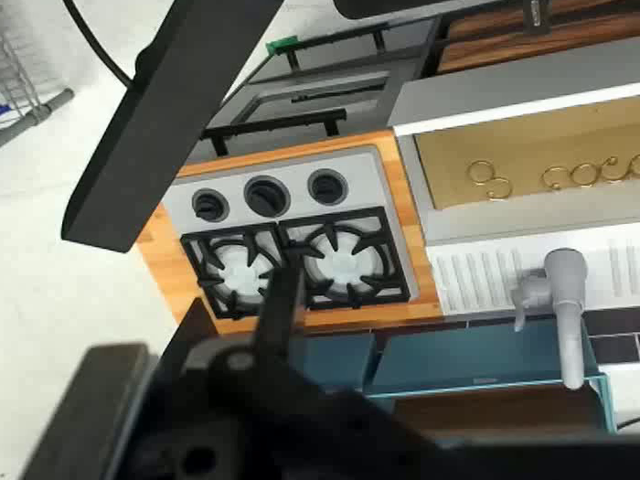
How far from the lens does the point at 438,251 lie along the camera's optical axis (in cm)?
85.7

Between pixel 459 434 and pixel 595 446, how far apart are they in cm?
76.1

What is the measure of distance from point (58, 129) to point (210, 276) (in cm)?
93.6

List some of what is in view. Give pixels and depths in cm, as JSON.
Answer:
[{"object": "faucet", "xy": [569, 285], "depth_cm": 77.4}, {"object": "stove", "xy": [290, 229], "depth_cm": 88.9}]

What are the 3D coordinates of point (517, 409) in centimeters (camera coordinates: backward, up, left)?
(-80.8, -20.7, -24.1)

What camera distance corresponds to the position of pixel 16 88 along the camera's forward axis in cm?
161.5

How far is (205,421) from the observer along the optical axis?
0.113 meters

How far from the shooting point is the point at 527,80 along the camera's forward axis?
0.795 meters

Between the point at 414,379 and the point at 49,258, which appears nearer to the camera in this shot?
the point at 414,379

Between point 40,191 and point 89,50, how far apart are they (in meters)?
0.454

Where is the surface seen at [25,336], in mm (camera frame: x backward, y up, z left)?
(-2165, -296, 899)

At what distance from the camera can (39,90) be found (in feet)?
5.451

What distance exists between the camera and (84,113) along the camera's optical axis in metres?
1.660

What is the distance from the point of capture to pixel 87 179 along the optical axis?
1.132ft

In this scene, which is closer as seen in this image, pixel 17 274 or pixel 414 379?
pixel 414 379

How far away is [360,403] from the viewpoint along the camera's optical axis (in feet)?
0.313

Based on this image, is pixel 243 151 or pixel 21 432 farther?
pixel 21 432
